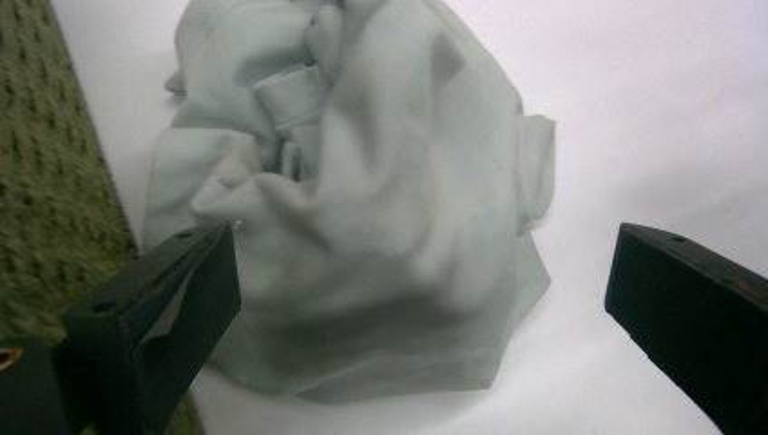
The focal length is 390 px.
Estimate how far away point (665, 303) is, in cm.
7.2
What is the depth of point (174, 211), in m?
0.162
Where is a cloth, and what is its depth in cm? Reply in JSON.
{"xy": [363, 209], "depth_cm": 9.4}
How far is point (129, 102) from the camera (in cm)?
21.4
